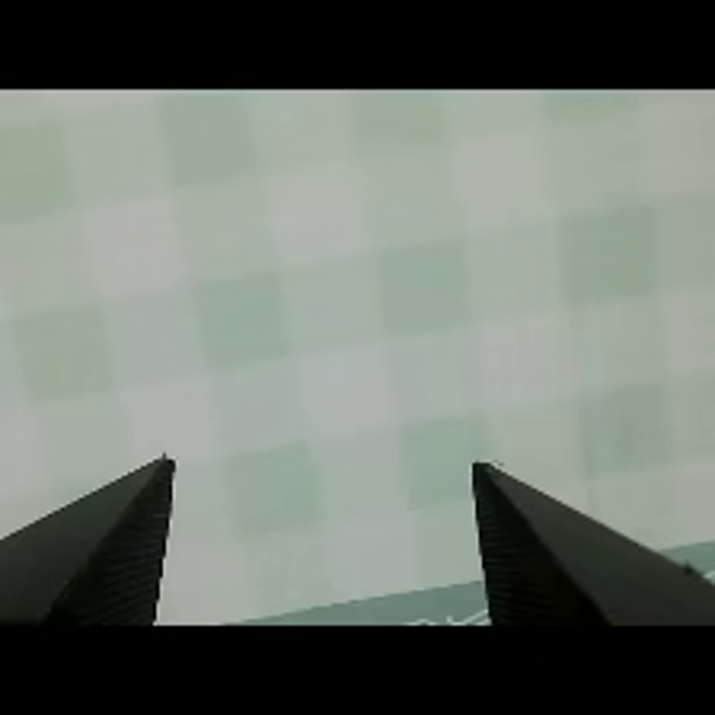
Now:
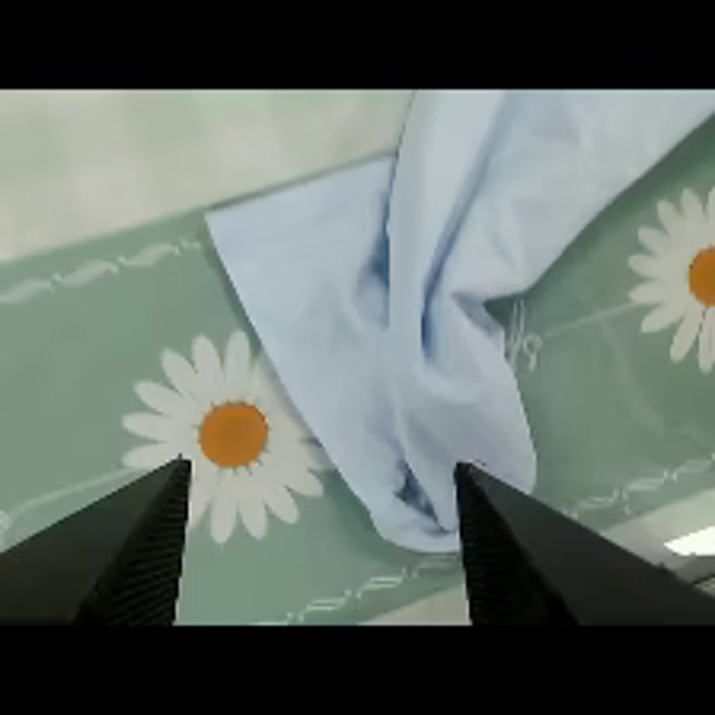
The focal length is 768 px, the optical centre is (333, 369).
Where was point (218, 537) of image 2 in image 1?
out of view
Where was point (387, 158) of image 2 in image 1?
out of view
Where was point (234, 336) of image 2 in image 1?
out of view
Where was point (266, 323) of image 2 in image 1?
out of view
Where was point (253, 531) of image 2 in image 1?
out of view
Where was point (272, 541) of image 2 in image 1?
out of view
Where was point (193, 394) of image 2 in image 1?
out of view
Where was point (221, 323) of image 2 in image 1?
out of view
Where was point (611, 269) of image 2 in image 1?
out of view
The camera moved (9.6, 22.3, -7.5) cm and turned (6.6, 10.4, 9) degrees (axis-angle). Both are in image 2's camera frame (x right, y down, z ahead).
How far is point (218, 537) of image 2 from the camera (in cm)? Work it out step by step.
Same point in image 1: out of view, so can't triangulate
Estimated depth: about 41.9 cm
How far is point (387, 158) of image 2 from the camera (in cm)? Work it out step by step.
Same point in image 1: out of view, so can't triangulate
Estimated depth: about 44.9 cm
